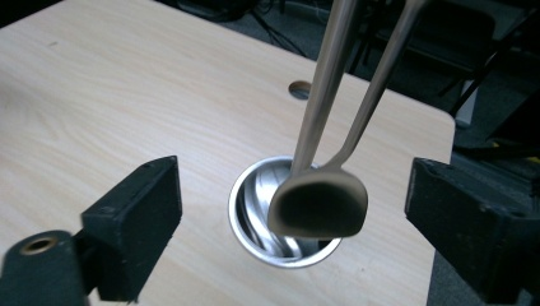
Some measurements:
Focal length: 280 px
Q: As seen in the photo, which lies farther from the camera: point (307, 157) or point (246, 23)?
A: Point (246, 23).
Q: As seen in the photo, which lies farther from the camera: point (92, 18) or point (257, 231)?
A: Point (92, 18).
Q: As seen in the photo, which lies farther from the camera: point (147, 13) or point (378, 184)?
A: Point (147, 13).
